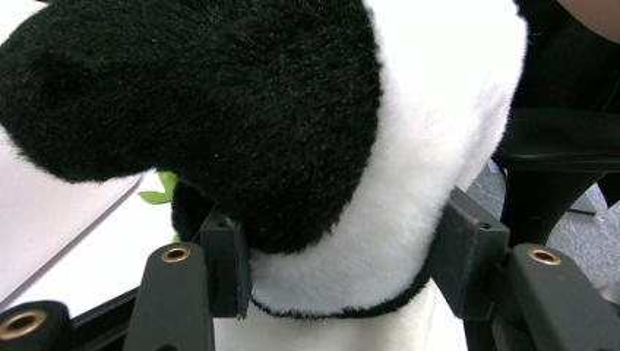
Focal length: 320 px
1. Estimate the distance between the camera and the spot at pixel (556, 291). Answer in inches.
2.2 inches
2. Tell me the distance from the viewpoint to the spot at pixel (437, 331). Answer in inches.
8.7 inches
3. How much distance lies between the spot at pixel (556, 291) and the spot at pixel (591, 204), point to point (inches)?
62.1 inches
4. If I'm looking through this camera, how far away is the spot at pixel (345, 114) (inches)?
2.5 inches
